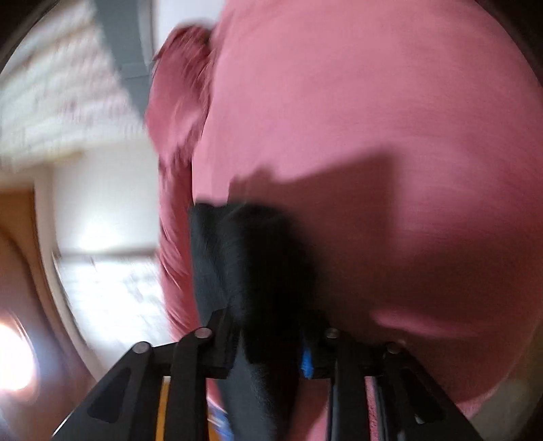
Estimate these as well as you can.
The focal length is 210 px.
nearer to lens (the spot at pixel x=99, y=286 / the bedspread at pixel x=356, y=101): the bedspread at pixel x=356, y=101
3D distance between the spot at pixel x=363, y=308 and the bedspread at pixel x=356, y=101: 105 millimeters
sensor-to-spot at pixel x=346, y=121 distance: 91 millimeters
